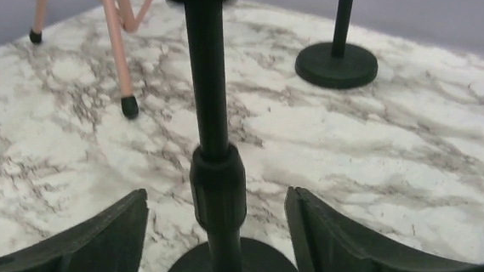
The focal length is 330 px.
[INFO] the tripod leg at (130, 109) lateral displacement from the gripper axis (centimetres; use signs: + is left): +12
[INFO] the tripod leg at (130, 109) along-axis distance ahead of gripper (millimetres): 219
